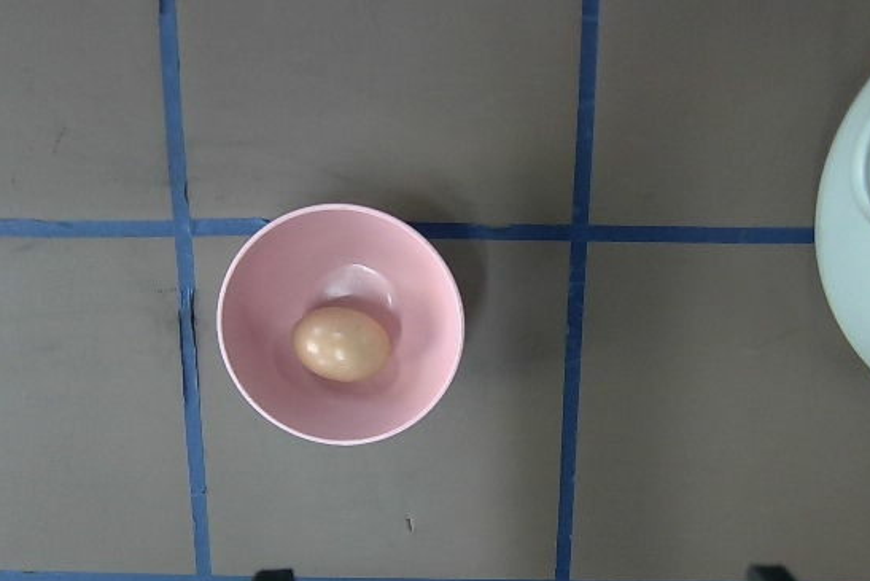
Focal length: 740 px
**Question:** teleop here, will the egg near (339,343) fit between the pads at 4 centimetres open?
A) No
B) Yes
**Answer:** A)

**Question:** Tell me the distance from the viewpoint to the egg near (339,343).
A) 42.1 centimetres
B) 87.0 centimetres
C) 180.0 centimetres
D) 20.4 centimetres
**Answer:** A)

